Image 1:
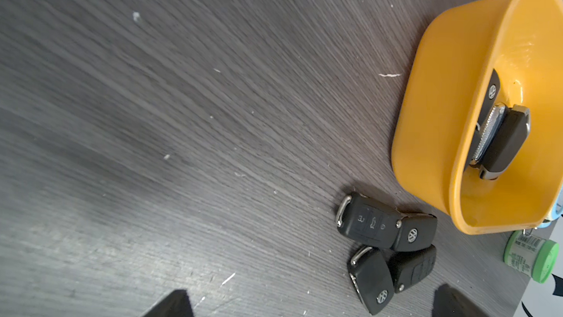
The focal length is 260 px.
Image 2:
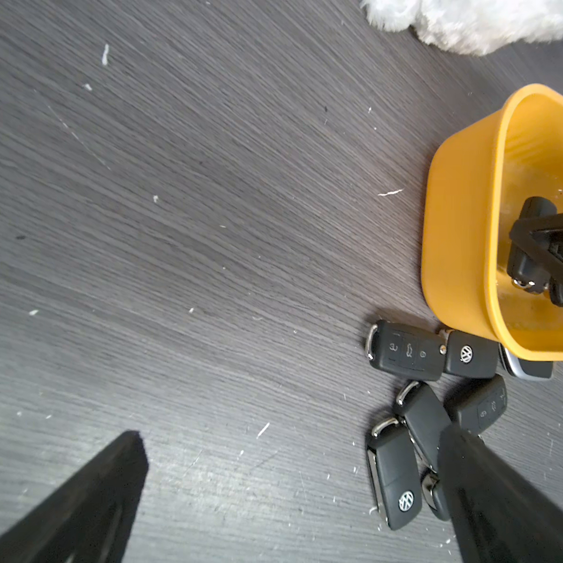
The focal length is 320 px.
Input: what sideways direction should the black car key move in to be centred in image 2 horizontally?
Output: left
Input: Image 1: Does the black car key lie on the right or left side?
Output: right
